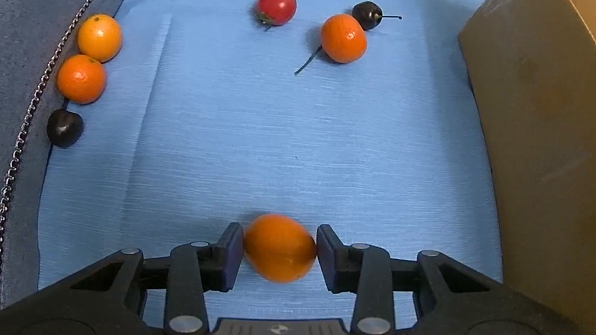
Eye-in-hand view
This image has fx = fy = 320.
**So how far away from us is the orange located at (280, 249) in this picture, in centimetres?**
13.8 centimetres.

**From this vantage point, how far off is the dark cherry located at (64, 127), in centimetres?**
19.0 centimetres, roughly.

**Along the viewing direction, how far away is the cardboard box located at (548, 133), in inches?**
The depth is 6.6 inches.

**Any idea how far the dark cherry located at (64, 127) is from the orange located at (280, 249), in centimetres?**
Estimated: 17.4 centimetres.

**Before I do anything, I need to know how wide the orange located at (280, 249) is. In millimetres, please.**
I'd put it at 31 millimetres.

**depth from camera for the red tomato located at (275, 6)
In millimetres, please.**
It's about 240 millimetres away.

